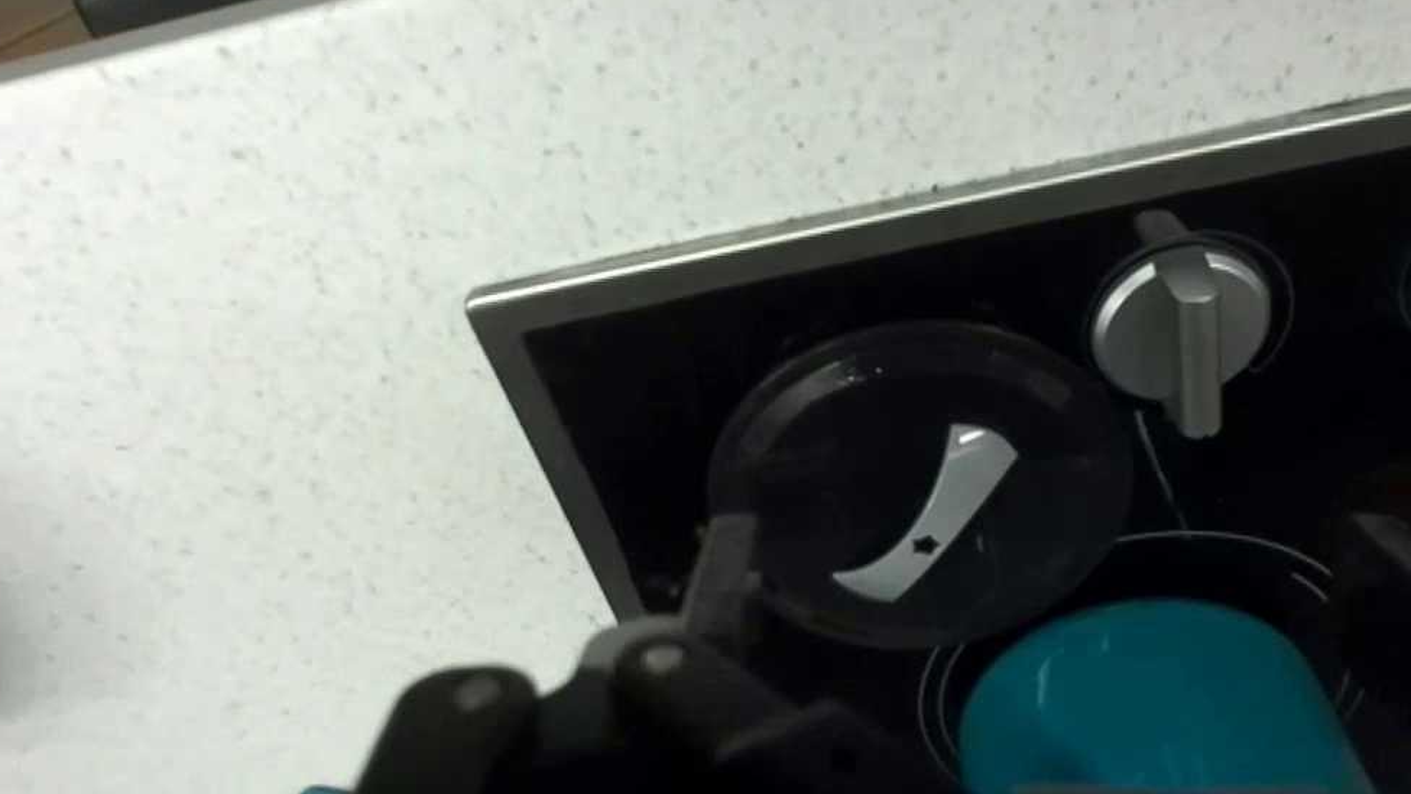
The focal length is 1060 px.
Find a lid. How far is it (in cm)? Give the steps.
Pixel: (891, 463)
Edges: (707, 485), (1134, 485)
Span in the image = 1134 - 707 = 427 px
Actual span ≈ 11.2 cm
Depth = focal length * actual span / span in the image = 1060 * 11.2 / 427 = 27.8 cm
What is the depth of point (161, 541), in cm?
29.8
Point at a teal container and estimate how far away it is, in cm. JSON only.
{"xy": [1165, 703], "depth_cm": 27.6}
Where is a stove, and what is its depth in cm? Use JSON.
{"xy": [1339, 430], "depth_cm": 27.5}
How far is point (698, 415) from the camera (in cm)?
26.9
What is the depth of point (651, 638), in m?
0.117
